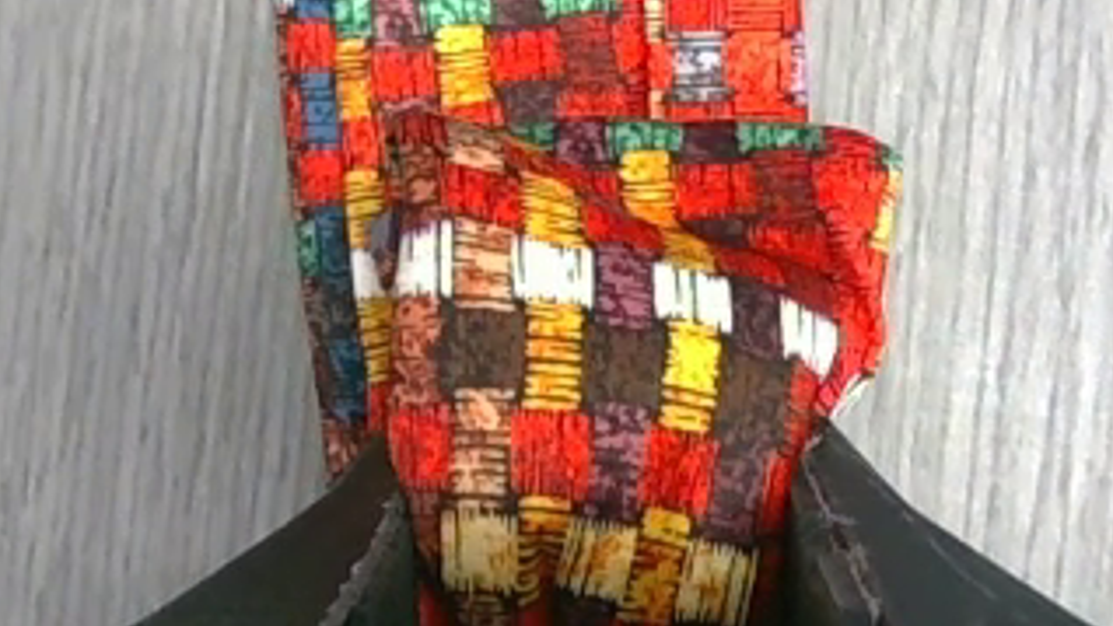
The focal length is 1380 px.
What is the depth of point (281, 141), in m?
0.156
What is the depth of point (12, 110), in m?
0.156
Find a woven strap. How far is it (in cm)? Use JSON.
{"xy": [593, 264], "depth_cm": 11.9}
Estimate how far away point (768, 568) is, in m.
0.121
